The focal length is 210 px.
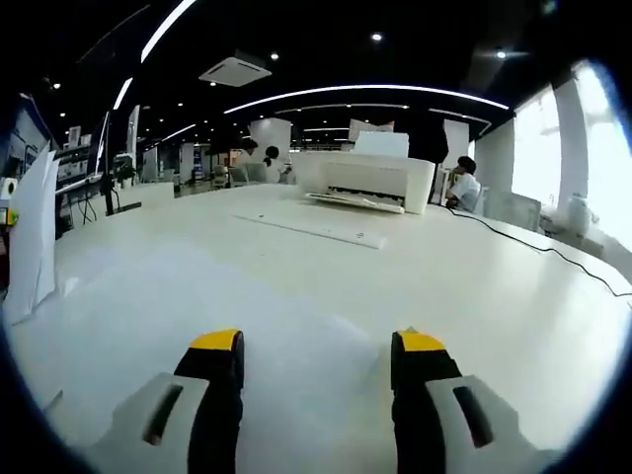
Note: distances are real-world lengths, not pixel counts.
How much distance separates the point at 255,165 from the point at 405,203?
9.304 ft

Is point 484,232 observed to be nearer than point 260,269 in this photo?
No

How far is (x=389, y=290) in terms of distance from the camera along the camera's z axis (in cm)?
18.8

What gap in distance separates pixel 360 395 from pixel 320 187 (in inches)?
24.69

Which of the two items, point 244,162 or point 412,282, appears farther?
point 244,162

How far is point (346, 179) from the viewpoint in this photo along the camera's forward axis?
61.4 centimetres

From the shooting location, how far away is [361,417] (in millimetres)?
73

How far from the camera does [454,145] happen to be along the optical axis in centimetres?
402.1

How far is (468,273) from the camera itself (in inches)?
8.70

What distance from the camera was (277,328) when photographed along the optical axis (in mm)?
137

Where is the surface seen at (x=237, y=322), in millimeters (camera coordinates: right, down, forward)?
(-59, 61, 138)

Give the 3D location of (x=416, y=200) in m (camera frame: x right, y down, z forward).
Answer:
(0.279, -0.111, 0.530)

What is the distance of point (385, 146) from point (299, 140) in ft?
17.354

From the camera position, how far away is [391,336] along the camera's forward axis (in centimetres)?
13.1

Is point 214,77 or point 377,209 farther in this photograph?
point 214,77

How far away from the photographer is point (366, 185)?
597 millimetres

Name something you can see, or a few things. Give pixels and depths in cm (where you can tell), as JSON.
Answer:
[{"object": "single flat sheet", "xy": [311, 227], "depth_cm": 37.4}, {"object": "white table", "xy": [326, 286], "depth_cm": 19.3}, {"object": "black cable", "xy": [538, 247]}, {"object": "white printer", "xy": [370, 180], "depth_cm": 58.0}]

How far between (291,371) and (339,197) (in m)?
0.491
